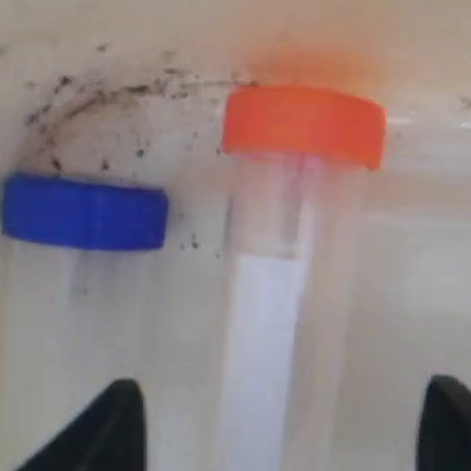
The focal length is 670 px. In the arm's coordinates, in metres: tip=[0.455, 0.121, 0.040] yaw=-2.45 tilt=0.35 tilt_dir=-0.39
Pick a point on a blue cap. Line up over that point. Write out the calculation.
Blue cap: at (74, 214)
Where the gripper would land: (309, 371)
Error right in the image ≈ -0.050 m
Error up in the image ≈ 0.036 m
Image right, in the arm's axes = (cos(yaw), sin(yaw)) = (cos(-2.45), sin(-2.45)) = (-0.770, -0.638)
Image up, in the arm's axes = (-sin(yaw), cos(yaw)) = (0.638, -0.770)
Move = error right * image right + error up * image up = -0.050 * (-0.770, -0.638) + 0.036 * (0.638, -0.770) = (0.061, 0.004) m
Goal = tip + move = (0.455, 0.121) + (0.061, 0.004) = (0.516, 0.125) m
Distance to move = sqrt(0.061^2 + 0.004^2) = 0.061 m
Lined up already (within 0.02 m)? 0.061 >= 0.02, so no
